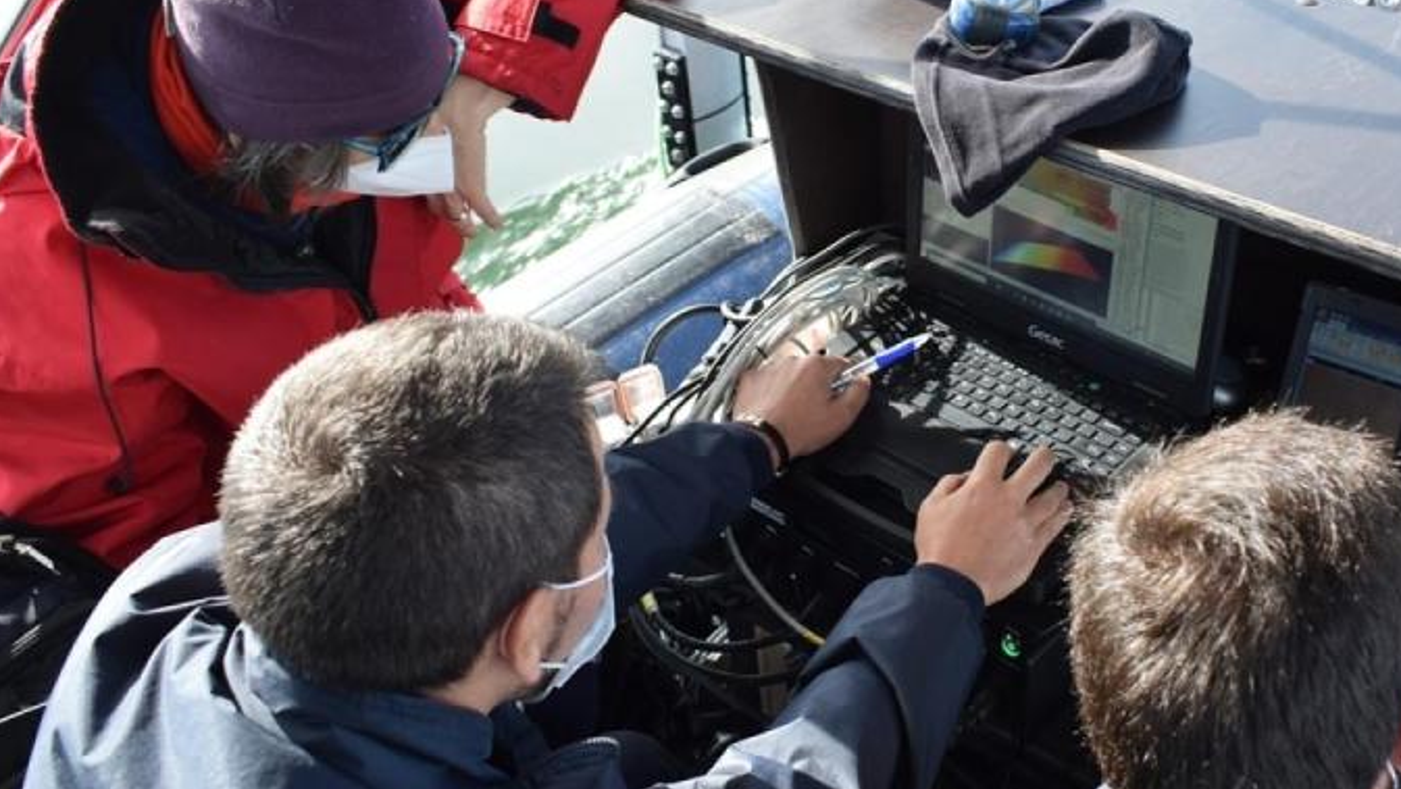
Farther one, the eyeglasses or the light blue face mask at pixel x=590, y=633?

the eyeglasses

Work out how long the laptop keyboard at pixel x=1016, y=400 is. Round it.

approximately 0.2 m

